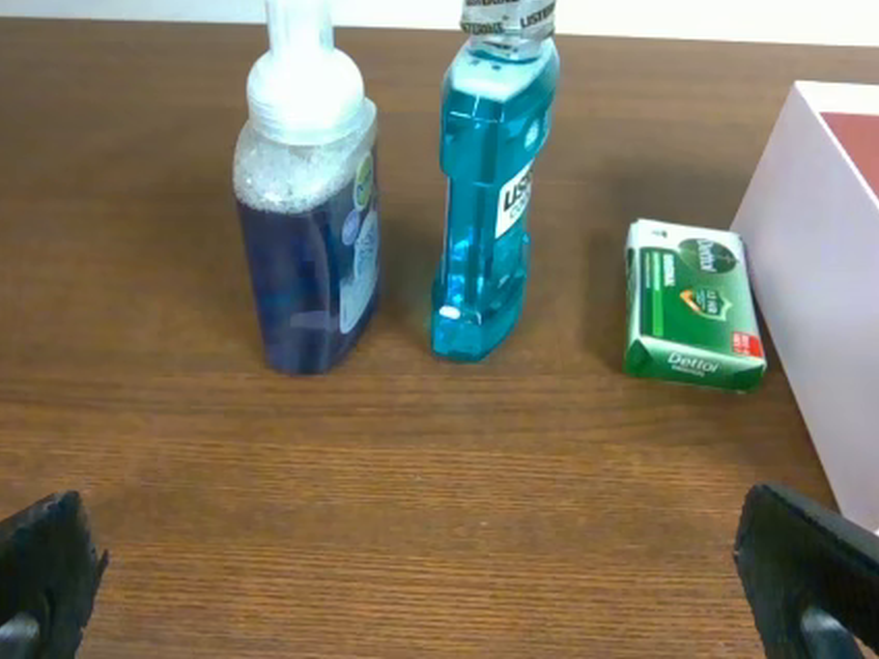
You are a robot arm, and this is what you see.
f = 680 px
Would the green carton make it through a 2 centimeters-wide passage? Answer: no
